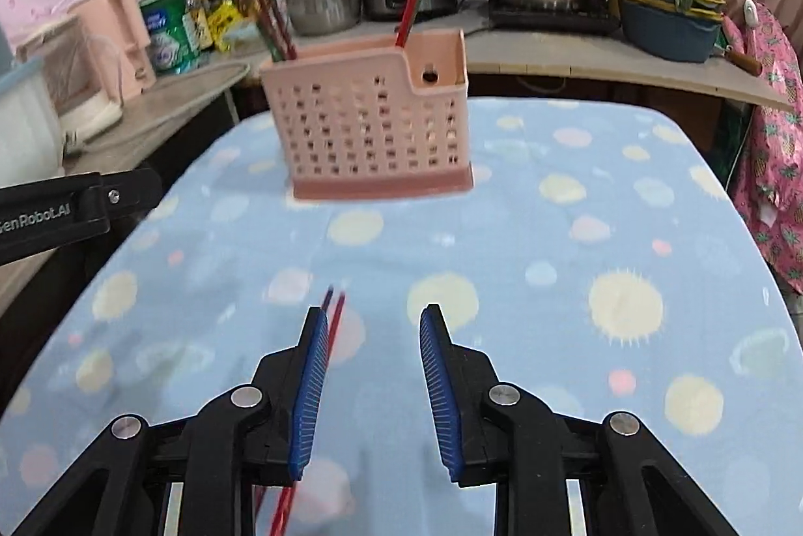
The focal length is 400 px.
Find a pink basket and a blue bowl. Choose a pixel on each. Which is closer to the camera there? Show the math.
Pink basket: at (368, 116), depth ≈ 34.7 cm
Blue bowl: at (672, 36), depth ≈ 52.5 cm
Depths: 34.7 < 52.5
Closer: pink basket
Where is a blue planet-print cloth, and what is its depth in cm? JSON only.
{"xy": [596, 260], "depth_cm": 28.6}
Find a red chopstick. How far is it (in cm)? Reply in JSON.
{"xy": [281, 516], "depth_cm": 17.8}
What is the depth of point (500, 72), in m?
0.587
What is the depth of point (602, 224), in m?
0.316
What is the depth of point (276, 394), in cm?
8.2
